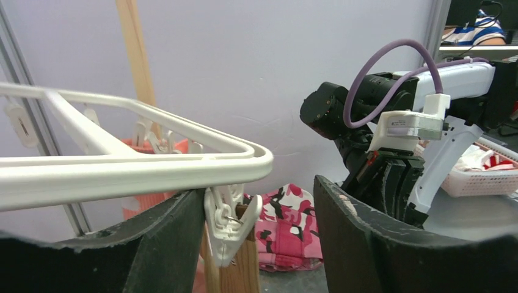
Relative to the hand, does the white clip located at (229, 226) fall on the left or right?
Left.
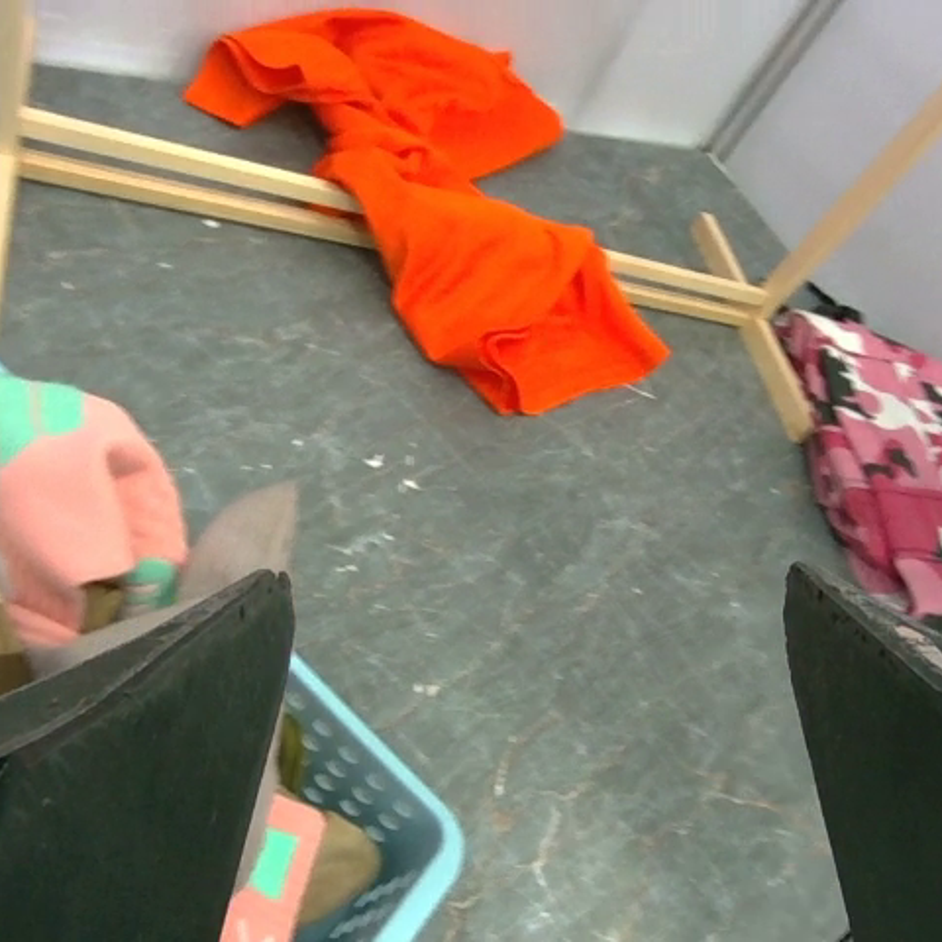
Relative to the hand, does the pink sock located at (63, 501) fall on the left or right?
Left.
